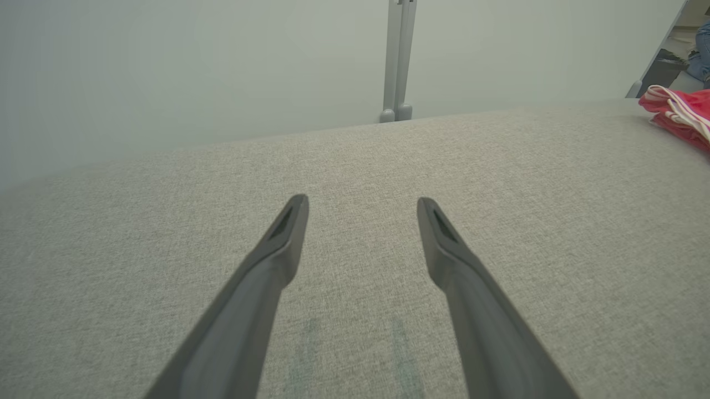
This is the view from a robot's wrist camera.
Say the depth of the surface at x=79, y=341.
About 14.2cm from the camera.
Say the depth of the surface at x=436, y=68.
About 65.5cm from the camera.
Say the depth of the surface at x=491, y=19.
About 61.7cm from the camera.
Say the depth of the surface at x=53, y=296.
About 16.2cm from the camera.
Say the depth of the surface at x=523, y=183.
About 23.7cm from the camera.
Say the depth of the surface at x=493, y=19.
About 61.9cm from the camera.
